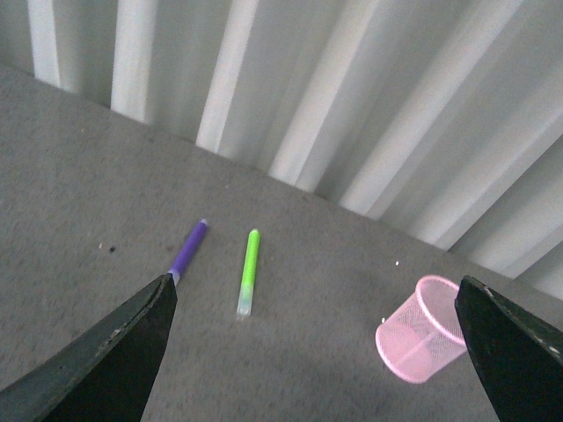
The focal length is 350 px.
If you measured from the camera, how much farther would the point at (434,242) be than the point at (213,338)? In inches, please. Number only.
12.5

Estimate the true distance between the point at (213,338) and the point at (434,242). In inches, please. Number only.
19.3

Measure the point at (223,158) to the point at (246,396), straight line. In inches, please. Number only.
16.1

